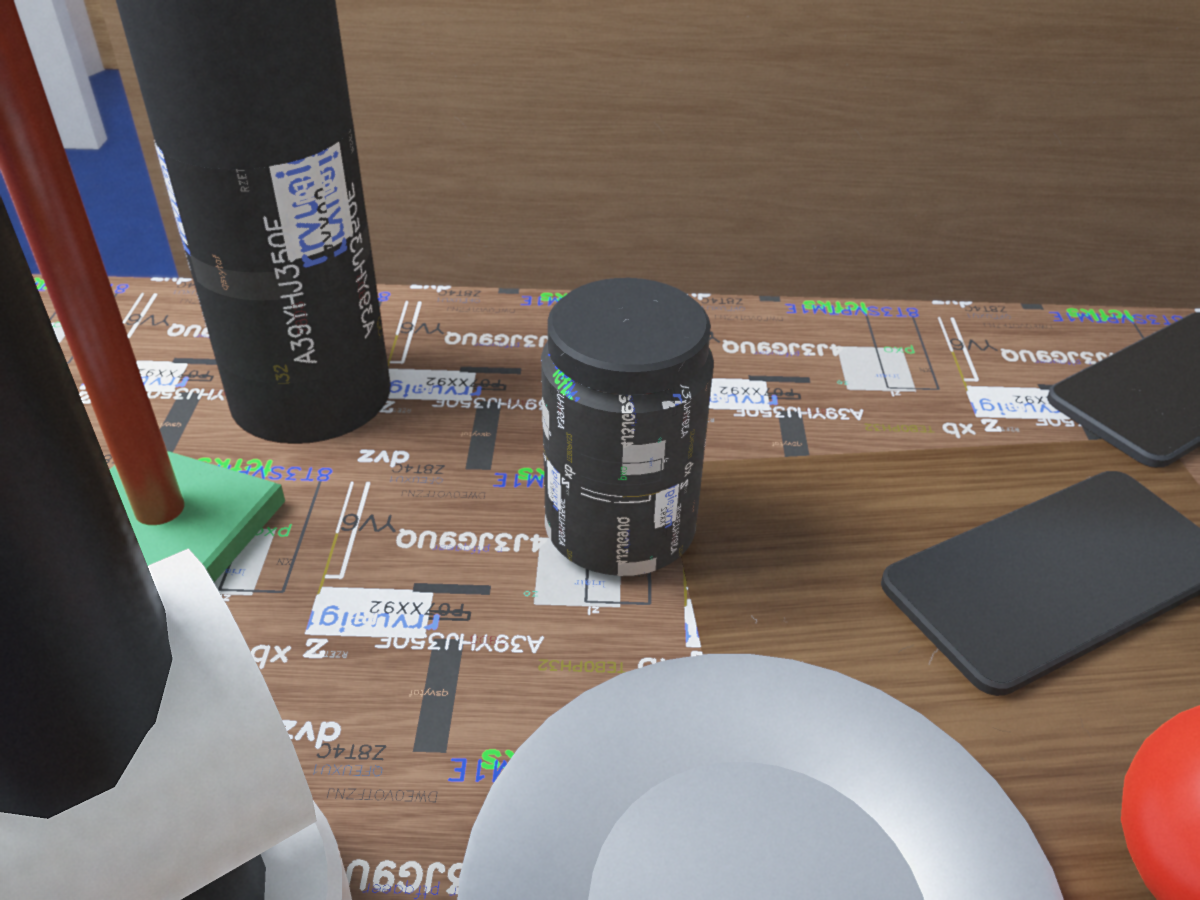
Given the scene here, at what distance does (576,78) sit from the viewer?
0.831 m

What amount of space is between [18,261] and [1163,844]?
14.19 inches

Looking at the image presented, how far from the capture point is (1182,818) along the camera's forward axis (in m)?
0.331

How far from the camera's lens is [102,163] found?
7.827ft

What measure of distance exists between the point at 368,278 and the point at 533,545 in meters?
0.159

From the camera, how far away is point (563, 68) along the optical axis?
82.6cm

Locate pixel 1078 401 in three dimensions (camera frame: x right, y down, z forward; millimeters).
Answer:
(262, -27, 572)

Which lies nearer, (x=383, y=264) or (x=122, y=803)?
(x=122, y=803)

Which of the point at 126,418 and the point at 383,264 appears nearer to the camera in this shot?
the point at 126,418

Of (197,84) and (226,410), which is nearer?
(197,84)

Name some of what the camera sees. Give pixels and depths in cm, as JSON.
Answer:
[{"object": "jar", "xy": [624, 423], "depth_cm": 41.4}]

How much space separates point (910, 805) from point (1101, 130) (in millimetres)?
672

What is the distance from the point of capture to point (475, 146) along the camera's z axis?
0.871 metres

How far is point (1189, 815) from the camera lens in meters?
0.329

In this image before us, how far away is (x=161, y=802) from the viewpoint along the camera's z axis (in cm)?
24.6

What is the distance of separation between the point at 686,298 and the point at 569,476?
0.090 meters

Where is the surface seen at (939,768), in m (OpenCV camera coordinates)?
(0.128, 0.120, 0.394)

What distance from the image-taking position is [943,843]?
1.228ft
